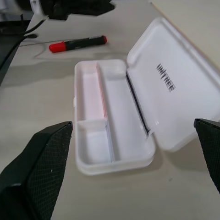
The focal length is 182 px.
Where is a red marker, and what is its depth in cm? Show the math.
Pixel: (77, 44)
Edge pixels: (49, 49), (106, 39)
Apparent span = √((106 − 49)² + (49 − 39)²) = 58 px
Actual span ≈ 12.1 cm
Depth = focal length × actual span ÷ apparent span = 182 × 12.1 ÷ 58 = 38.0 cm
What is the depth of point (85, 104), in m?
0.278
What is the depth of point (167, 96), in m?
0.218
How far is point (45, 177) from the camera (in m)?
0.065
